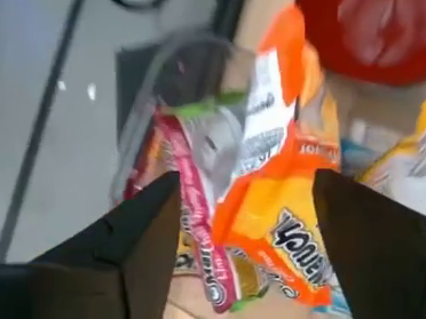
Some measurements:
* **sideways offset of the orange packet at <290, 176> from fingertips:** 0.022 metres to the right
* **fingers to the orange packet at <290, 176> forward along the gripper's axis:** 0.037 metres
